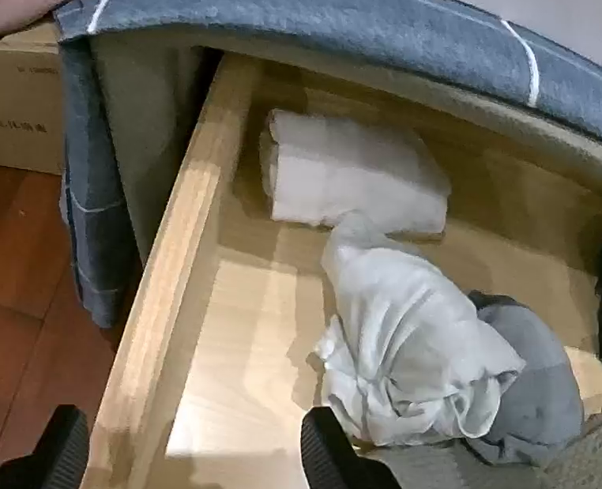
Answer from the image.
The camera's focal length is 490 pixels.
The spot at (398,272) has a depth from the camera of 203 millimetres.
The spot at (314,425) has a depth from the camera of 104 millimetres.
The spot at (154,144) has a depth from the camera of 194 millimetres.
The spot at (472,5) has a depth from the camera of 149 millimetres.
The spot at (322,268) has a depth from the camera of 252 millimetres.
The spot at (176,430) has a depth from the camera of 203 millimetres.
